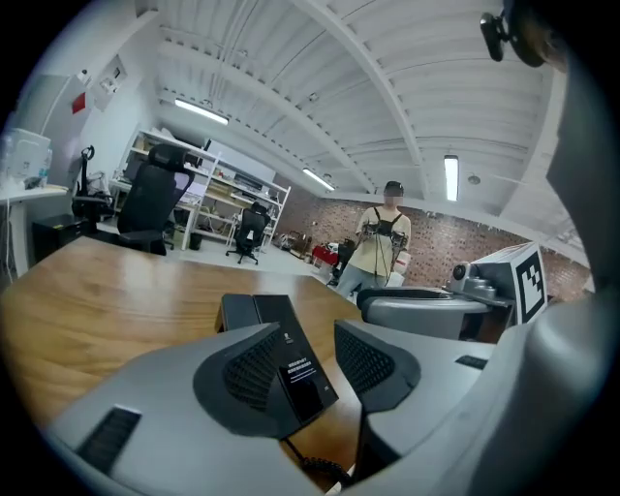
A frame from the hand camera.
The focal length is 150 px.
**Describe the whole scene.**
A gray gripper with dark textured pads reaches over a wooden table toward a black box with small white print. Behind it is a white-ceilinged workspace with black office chairs, shelves and a brick wall. A person in a cap and a light yellow shirt stands in the background wearing a chest harness.

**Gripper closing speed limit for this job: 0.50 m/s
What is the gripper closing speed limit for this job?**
The gripper closing speed limit is 0.50 m/s.

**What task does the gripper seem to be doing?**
Grasping a black box on the table.

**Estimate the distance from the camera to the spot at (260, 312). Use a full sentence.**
Measured from the camera, the spot at (260, 312) is 20 cm away.

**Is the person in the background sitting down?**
No, they are standing.

